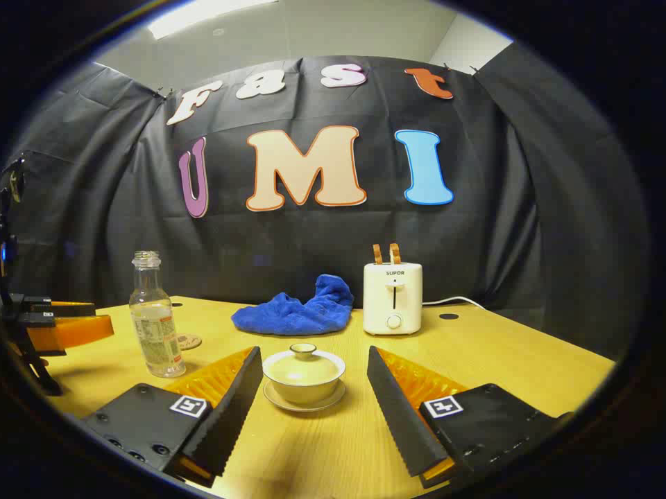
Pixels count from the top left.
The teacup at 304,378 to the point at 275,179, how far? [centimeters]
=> 65 centimeters
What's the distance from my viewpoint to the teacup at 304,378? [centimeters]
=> 18 centimeters
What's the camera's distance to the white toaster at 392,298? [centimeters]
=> 44 centimeters
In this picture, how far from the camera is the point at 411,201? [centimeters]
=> 65 centimeters
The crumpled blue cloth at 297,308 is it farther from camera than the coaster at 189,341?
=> yep
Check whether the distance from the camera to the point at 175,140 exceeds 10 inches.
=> yep
